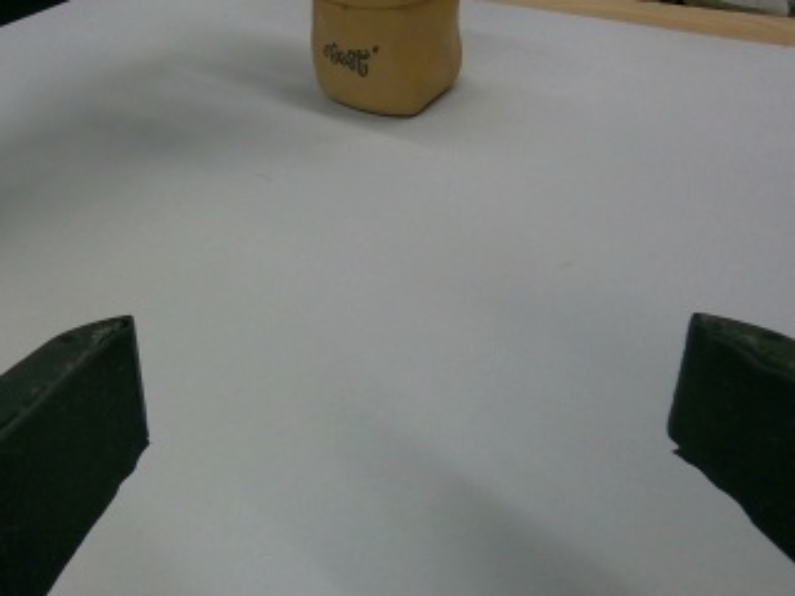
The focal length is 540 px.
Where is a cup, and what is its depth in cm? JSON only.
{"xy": [386, 55], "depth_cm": 27.0}
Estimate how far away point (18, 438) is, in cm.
6.2
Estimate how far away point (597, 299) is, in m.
0.19
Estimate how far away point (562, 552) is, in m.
0.13
